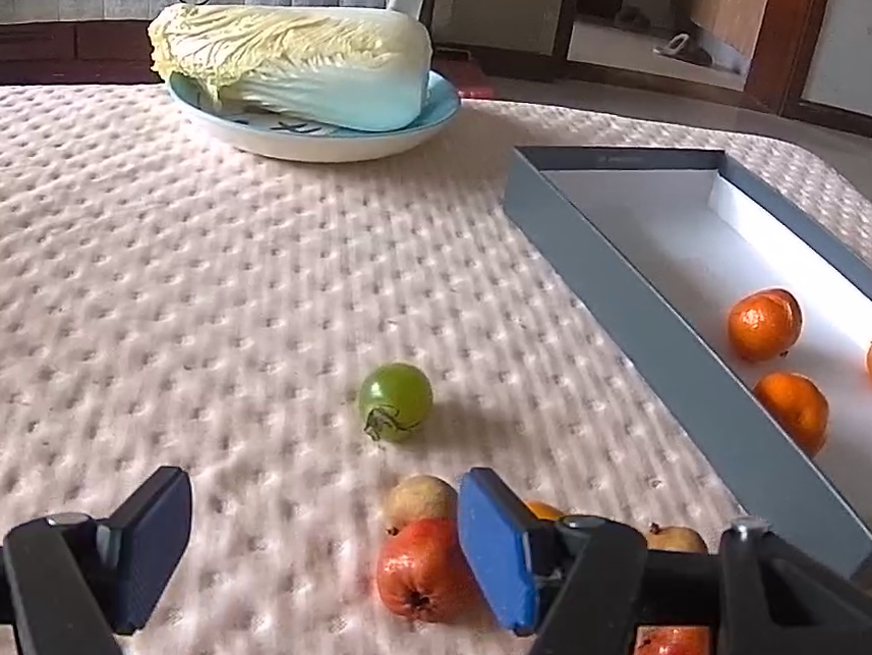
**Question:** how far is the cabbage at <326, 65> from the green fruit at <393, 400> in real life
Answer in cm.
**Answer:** Approximately 28 cm

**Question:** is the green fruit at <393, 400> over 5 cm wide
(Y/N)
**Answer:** N

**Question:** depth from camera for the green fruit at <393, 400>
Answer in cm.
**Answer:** Approximately 27 cm

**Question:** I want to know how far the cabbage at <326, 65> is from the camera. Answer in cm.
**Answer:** Approximately 48 cm

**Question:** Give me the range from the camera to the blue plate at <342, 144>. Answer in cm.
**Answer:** Approximately 45 cm

